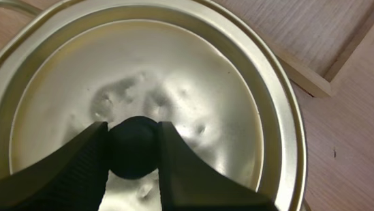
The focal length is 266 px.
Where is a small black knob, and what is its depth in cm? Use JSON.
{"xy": [133, 151], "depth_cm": 11.6}
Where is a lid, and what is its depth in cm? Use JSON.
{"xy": [143, 67], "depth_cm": 14.7}
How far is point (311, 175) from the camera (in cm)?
21.5
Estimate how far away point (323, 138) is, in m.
0.217
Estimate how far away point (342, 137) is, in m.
0.217
